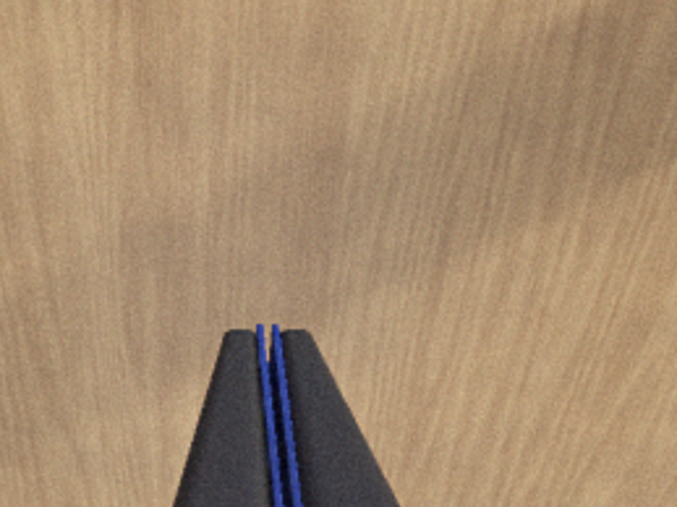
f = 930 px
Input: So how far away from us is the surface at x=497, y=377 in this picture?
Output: 376 millimeters
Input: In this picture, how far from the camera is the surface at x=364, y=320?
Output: 346 millimeters
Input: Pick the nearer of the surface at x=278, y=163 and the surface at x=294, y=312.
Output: the surface at x=278, y=163
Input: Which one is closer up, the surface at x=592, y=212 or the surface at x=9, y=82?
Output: the surface at x=9, y=82
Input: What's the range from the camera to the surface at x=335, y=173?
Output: 297 millimeters
